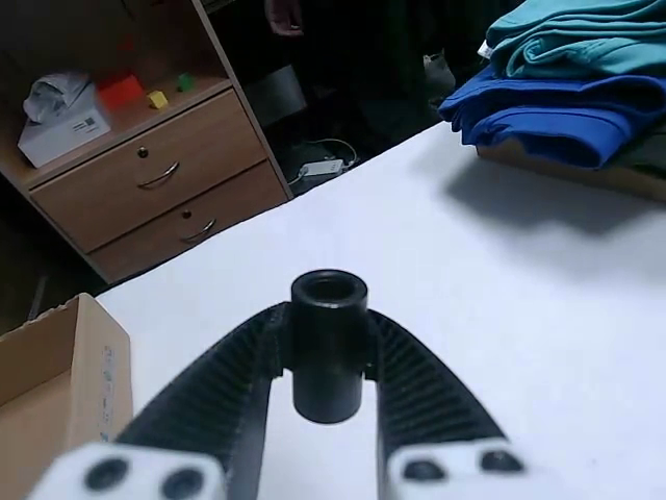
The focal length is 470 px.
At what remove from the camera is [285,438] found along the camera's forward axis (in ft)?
0.843

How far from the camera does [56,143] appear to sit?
1.061m

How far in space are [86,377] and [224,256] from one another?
0.477 feet

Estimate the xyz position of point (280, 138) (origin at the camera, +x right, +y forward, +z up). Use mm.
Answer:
(-272, 2047, 490)

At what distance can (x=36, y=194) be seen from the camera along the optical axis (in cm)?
102.9

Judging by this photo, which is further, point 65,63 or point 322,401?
point 65,63

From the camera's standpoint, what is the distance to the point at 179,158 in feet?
3.594

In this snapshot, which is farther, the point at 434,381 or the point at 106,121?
the point at 106,121

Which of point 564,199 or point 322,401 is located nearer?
point 322,401

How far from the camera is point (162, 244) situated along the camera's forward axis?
1205 mm

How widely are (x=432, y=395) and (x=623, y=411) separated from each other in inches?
6.57

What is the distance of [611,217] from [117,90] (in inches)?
46.91

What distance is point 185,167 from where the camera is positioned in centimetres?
111.2

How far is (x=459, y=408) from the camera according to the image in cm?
8.8

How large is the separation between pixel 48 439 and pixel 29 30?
1161 mm

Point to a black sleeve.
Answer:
(329, 302)

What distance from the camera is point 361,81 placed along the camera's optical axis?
1.680m

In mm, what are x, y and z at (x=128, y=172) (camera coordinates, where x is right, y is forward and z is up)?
(-487, 1072, 177)
